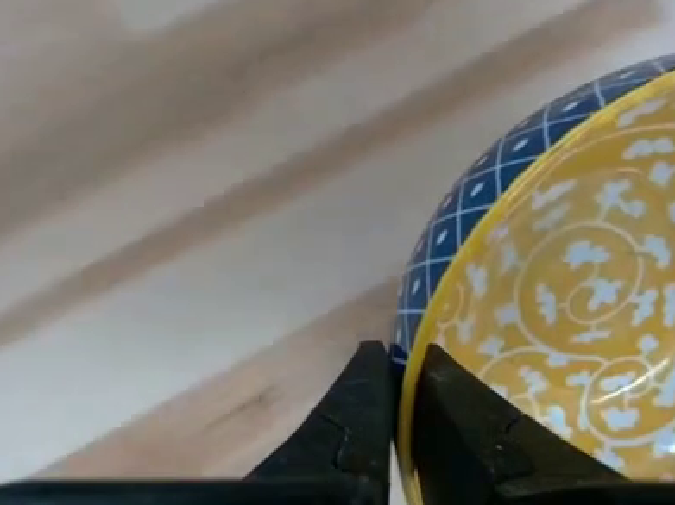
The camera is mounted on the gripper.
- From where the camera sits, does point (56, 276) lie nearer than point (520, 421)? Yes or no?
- no
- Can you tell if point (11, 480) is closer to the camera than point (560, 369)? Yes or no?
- no
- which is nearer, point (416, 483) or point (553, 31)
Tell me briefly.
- That would be point (416, 483).
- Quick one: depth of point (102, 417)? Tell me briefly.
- Close to 15.4 cm.
